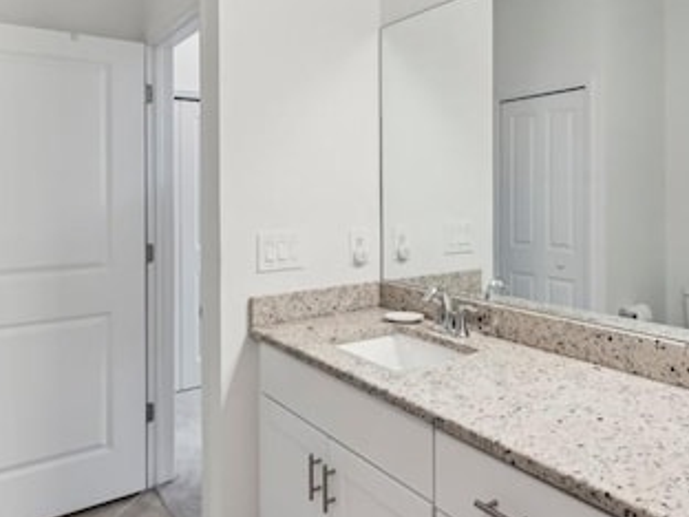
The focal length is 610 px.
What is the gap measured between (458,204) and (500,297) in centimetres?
37

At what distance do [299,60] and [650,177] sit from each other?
127cm

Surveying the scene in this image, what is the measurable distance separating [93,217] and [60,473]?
41.1 inches

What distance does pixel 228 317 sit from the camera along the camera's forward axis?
210 cm

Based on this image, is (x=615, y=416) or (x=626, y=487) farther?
(x=615, y=416)

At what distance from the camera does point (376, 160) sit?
2.36 metres

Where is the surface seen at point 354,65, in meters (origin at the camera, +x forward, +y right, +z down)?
(2.28, 0.04, -0.74)

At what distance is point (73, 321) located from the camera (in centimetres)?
275

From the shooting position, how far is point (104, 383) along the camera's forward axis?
286 cm

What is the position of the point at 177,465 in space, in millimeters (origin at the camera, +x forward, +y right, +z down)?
(3255, -775, 972)

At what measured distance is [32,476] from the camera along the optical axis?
8.99 feet

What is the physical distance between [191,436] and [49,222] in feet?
4.97

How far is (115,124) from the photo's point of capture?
108 inches

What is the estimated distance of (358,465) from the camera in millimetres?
1588

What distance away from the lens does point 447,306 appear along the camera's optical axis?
1971 mm

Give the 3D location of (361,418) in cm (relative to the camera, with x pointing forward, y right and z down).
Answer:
(156, 5, 38)

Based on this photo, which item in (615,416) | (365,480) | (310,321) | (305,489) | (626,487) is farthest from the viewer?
(310,321)

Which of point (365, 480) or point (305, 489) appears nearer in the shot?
point (365, 480)

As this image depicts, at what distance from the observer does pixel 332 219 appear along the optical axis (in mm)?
2278

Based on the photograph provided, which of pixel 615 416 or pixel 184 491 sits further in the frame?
pixel 184 491

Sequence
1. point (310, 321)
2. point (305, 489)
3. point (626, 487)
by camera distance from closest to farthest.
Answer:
point (626, 487)
point (305, 489)
point (310, 321)

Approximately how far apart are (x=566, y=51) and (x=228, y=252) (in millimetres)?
1235

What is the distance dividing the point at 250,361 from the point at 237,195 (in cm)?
55
